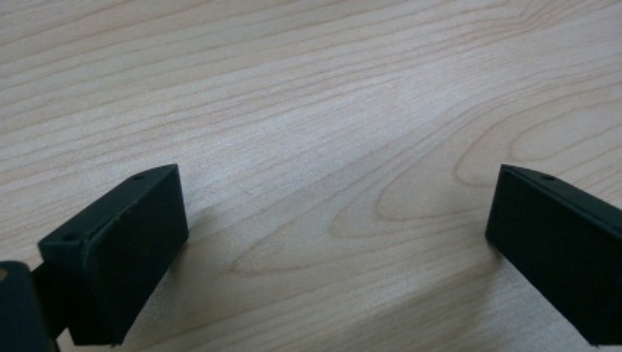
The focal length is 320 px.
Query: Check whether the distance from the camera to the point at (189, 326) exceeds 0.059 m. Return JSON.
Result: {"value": true}
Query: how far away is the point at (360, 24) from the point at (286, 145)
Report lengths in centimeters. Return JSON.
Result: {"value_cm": 7}
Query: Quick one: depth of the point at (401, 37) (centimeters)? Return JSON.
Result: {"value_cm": 14}
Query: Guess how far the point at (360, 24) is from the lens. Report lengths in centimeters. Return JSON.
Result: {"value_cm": 15}
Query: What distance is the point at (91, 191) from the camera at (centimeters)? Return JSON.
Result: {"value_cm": 11}
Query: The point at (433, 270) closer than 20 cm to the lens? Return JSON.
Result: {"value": true}
